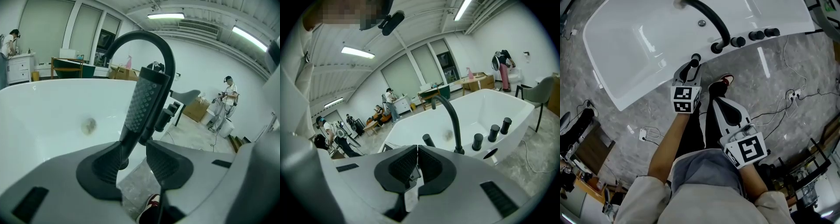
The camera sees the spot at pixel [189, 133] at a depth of 144 centimeters.
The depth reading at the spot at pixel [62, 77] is 120 centimeters.
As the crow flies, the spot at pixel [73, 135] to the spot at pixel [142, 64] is 387 centimeters.
